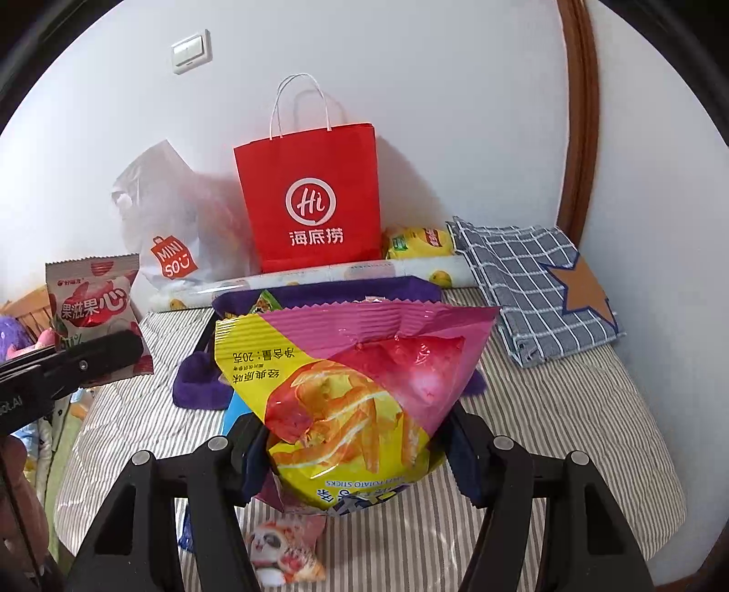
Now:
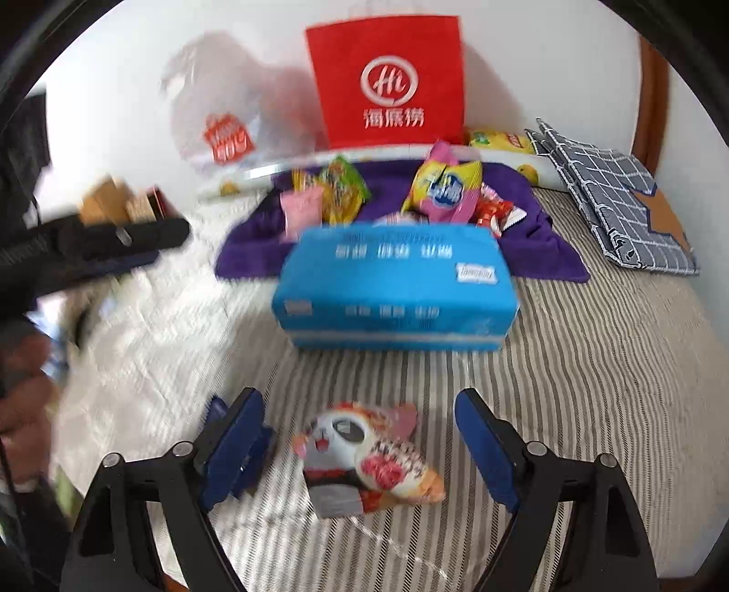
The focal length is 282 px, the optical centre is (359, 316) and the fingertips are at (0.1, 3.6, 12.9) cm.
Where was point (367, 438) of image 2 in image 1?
[282, 546]
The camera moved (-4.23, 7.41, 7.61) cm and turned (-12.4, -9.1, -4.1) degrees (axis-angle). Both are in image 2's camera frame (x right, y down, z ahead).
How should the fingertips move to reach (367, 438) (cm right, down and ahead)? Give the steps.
In image 1: (282, 546)
Lens distortion: too large to triangulate
Estimated depth ≈ 10.8 cm
Right of the camera ≈ 0.3 cm
Down from the camera ≈ 5.0 cm
From the fingertips = (right, down, depth) − fingertips = (0.3, 5.0, 10.8) − (0.1, 3.6, 12.9) = (0.2, 1.4, -2.1) cm
Between the fingers? yes
